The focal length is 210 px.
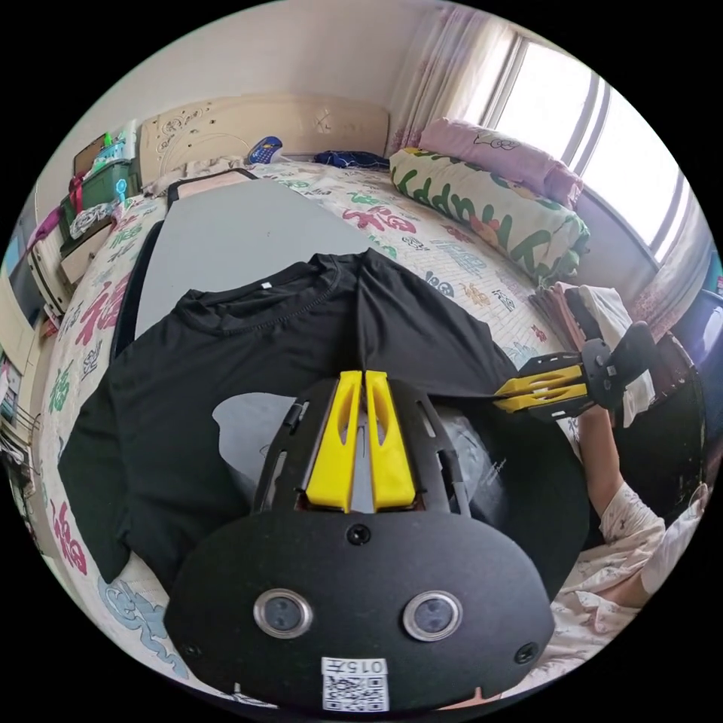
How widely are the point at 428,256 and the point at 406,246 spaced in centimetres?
7.1

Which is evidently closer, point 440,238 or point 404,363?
point 404,363

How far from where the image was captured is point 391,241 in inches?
21.17

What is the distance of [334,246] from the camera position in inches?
17.73

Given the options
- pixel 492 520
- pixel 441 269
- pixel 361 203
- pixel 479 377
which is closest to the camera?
pixel 492 520

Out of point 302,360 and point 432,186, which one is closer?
point 302,360

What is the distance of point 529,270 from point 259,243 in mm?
1034

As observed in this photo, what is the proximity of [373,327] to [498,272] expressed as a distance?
2.161 ft

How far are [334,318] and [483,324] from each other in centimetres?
29.7

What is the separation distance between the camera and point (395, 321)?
1.101ft

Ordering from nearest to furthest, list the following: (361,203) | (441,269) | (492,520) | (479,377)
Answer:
(492,520)
(479,377)
(441,269)
(361,203)

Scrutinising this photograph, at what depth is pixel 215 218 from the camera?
47.2 centimetres

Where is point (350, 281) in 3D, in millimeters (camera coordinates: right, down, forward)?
(-28, -158, 367)

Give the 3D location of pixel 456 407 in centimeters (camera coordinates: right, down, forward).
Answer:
(12.9, 5.6, 28.6)

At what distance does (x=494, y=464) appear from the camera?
249 millimetres

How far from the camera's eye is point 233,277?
33.6 cm

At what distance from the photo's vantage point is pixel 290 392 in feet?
0.820

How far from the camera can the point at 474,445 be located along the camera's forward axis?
10.02 inches

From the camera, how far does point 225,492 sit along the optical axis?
6.88 inches

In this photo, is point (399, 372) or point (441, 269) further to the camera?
point (441, 269)

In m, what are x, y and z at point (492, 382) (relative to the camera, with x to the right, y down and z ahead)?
(0.210, 0.025, 0.315)

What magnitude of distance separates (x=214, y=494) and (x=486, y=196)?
127.5 centimetres

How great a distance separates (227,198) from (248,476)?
1.016 meters
